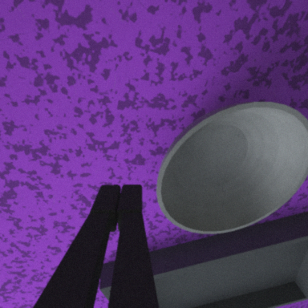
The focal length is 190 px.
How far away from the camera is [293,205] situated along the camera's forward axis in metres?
0.21

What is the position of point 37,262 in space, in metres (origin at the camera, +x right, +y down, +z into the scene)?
(-0.124, 0.115, 0.195)

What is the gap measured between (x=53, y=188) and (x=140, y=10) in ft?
0.45

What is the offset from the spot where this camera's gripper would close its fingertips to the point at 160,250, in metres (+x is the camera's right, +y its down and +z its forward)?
(0.023, 0.090, 0.121)

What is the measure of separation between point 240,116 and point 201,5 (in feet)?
0.23

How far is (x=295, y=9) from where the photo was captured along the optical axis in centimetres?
11.4

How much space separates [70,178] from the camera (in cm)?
14.9

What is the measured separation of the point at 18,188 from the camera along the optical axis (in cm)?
14.6

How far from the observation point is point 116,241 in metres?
0.20

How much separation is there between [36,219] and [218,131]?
0.17 m

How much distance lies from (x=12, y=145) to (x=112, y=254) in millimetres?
151

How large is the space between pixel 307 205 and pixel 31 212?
0.925 ft

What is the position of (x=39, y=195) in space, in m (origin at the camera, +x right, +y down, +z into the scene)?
(-0.095, 0.035, 0.153)

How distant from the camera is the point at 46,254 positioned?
7.53 inches

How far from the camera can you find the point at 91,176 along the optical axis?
0.15m

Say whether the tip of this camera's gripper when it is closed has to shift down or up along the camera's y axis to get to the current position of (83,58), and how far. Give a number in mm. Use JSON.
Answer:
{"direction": "up", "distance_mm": 75}

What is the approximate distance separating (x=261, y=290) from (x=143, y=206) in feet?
0.92

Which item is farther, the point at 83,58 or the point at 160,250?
the point at 160,250

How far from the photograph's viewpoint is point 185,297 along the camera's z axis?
0.28m

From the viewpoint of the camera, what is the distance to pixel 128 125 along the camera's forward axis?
134 millimetres

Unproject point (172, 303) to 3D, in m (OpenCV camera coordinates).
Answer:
(0.028, 0.226, 0.287)
